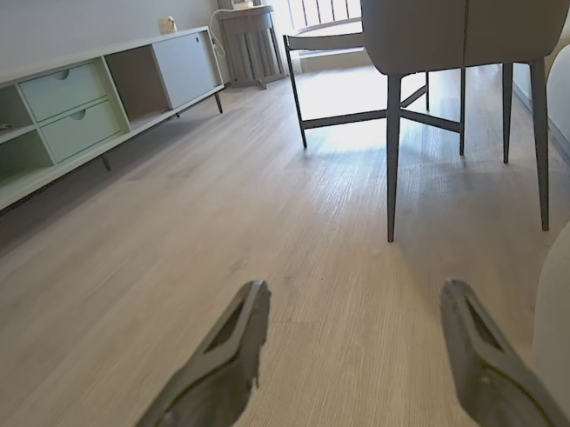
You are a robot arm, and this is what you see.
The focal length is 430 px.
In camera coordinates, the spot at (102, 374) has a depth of 3 feet.
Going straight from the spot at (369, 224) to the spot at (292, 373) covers 2 feet.
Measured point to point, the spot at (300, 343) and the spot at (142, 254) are 2 feet apart.
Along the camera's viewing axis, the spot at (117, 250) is 5 feet out.
